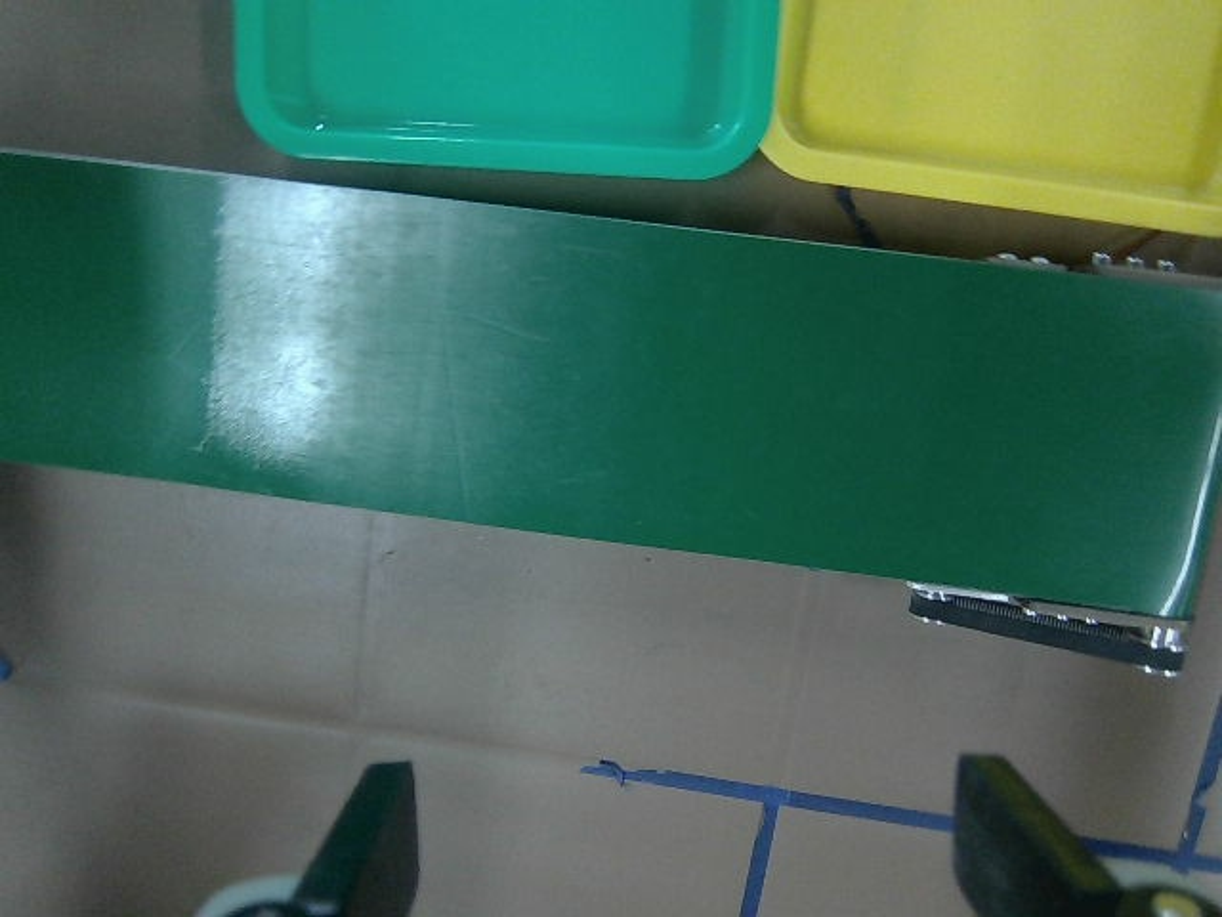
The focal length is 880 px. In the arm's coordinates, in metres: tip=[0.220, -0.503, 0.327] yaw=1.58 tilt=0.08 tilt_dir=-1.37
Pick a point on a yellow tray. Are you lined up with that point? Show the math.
Yellow tray: at (1072, 106)
Where the gripper would land: (687, 522)
Error right in the image ≈ 0.193 m
Error up in the image ≈ 0.200 m
Image right, in the arm's axes = (cos(yaw), sin(yaw)) = (cos(1.58), sin(1.58)) = (-0.009, 1.000)
Image up, in the arm's axes = (-sin(yaw), cos(yaw)) = (-1.000, -0.009)
Move = error right × image right + error up × image up = 0.193 × (-0.009, 1.000) + 0.200 × (-1.000, -0.009) = (-0.202, 0.191) m
Goal = tip + move = (0.220, -0.503) + (-0.202, 0.191) = (0.018, -0.312) m
Length of the move = √((-0.202)² + 0.191²) = 0.278 m
Lined up (within 0.02 m)? 0.278 ≥ 0.02, so no
